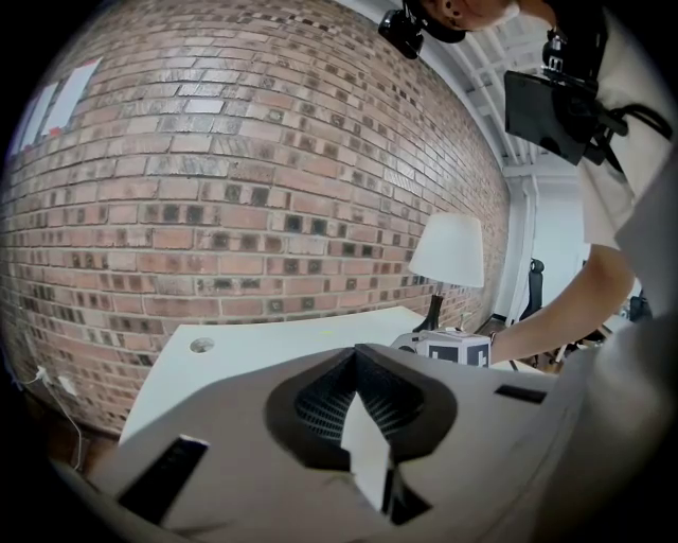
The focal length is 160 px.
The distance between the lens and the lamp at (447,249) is 342 mm.
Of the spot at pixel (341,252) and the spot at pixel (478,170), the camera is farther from the spot at pixel (478,170).
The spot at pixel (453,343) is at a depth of 154 mm.
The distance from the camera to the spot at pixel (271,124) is 325 mm.
